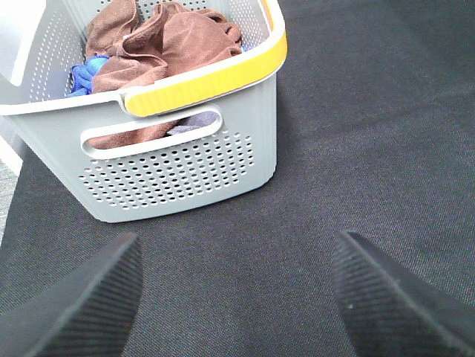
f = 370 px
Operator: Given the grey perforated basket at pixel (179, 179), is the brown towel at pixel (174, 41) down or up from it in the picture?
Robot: up
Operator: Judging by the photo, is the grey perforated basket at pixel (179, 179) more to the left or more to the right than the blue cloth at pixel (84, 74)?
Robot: right
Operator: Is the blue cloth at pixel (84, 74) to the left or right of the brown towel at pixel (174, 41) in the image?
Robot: left
